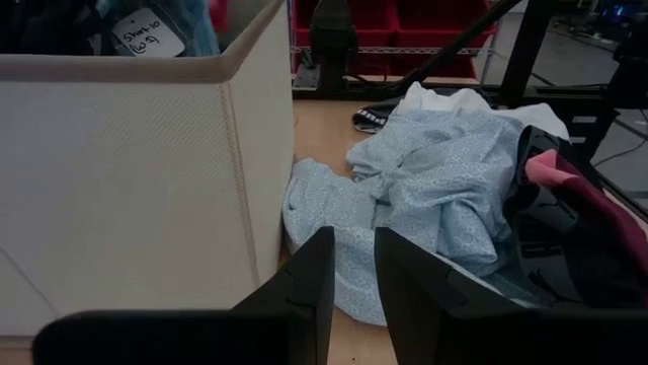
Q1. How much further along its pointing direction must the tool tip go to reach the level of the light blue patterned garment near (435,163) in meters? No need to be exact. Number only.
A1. 0.20

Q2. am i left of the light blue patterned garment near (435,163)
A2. yes

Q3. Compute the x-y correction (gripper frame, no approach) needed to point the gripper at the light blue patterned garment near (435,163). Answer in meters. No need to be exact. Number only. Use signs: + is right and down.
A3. 0.09, 0.03

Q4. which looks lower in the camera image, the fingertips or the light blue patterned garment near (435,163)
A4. the fingertips

